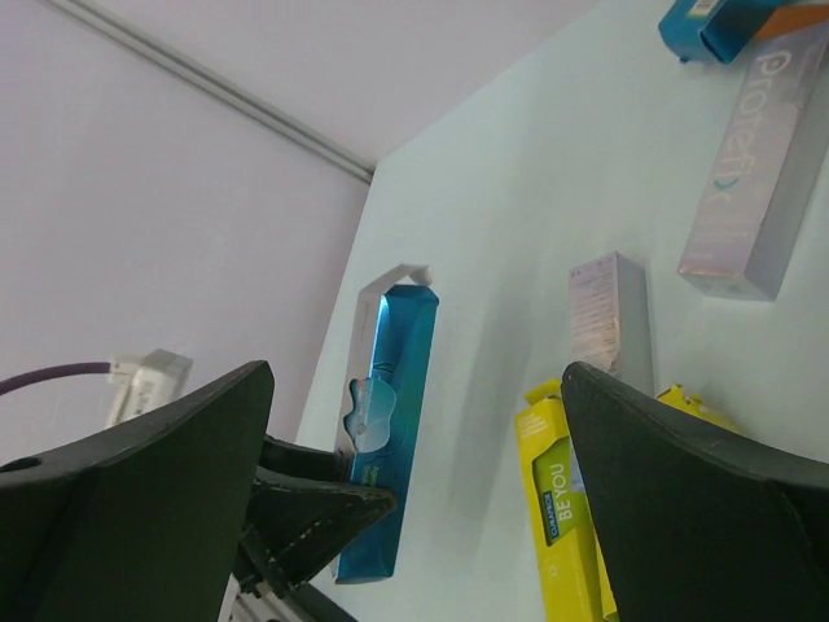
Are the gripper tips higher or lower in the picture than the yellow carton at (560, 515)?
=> The gripper tips are higher in the picture.
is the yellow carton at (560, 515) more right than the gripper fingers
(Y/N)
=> Y
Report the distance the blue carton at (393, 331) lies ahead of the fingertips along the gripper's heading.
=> About 10.9 cm, forward only.
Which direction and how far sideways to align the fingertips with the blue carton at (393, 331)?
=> 1.6 cm to the left, roughly.
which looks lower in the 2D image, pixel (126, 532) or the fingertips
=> Pixel (126, 532) is lower in the 2D image.
